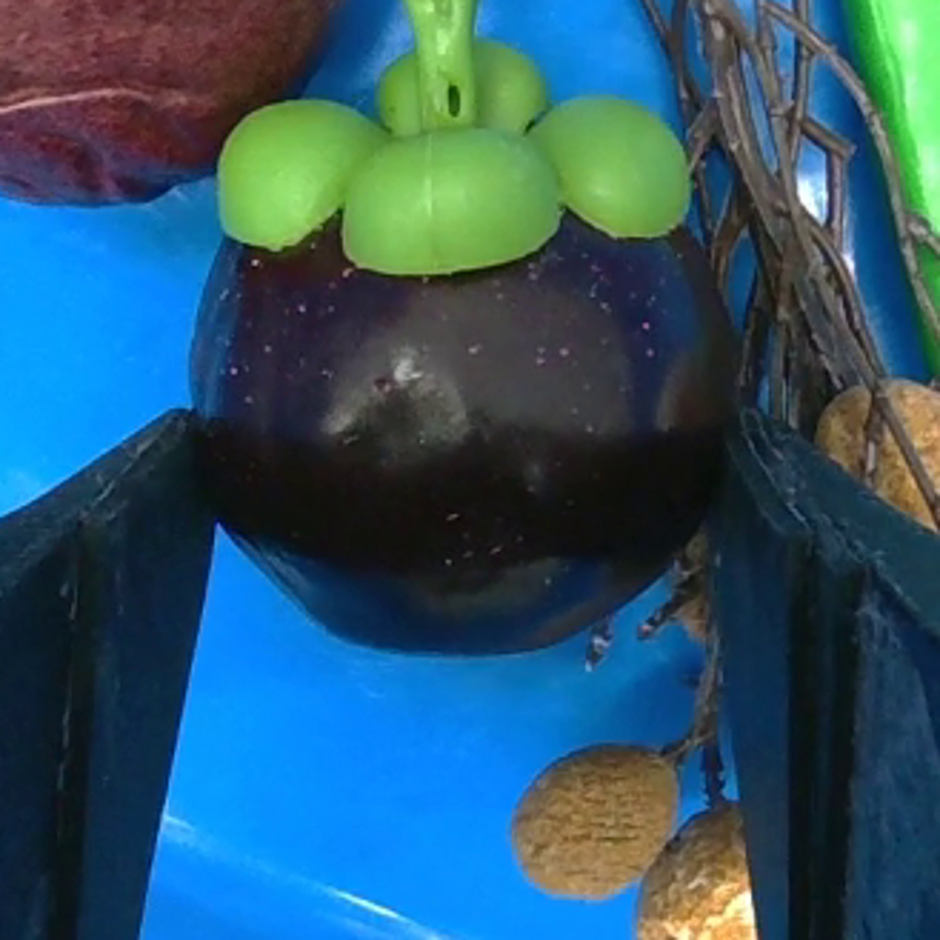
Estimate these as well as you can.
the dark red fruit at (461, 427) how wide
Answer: Around 5.6 cm across.
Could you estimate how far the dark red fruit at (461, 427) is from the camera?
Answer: Roughly 12.0 cm from the viewpoint.
